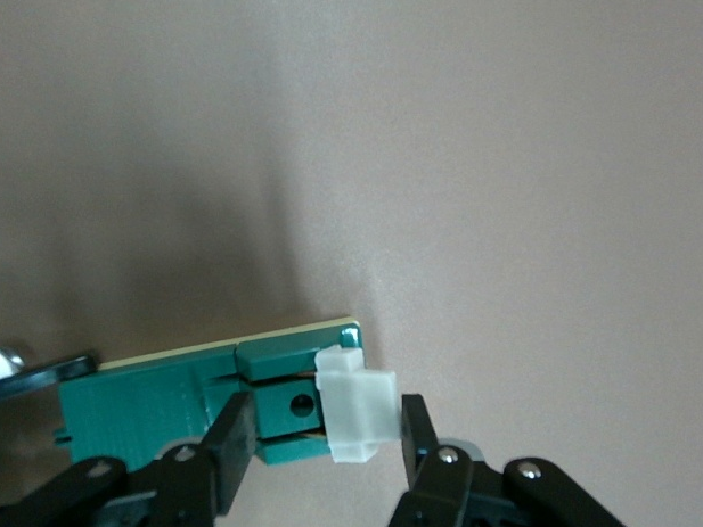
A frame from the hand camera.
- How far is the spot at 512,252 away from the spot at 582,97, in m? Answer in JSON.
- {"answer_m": 0.089}
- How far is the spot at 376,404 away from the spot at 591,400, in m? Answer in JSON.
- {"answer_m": 0.145}
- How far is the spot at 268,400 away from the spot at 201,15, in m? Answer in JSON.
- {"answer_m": 0.169}
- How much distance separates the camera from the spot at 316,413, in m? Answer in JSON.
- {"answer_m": 0.162}
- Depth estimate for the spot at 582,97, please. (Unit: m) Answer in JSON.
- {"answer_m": 0.226}
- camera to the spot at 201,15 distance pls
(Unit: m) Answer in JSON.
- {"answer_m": 0.197}
